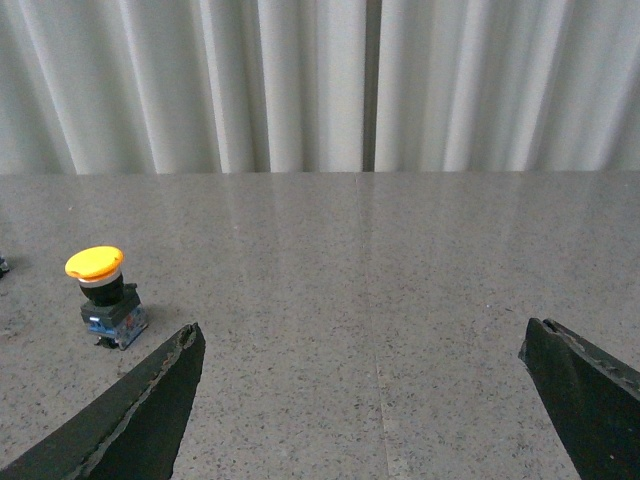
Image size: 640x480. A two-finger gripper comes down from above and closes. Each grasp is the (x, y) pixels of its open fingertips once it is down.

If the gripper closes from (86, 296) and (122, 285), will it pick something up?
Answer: No

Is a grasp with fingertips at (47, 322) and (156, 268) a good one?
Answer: Yes

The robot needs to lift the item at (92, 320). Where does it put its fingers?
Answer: [[61, 304], [145, 278]]

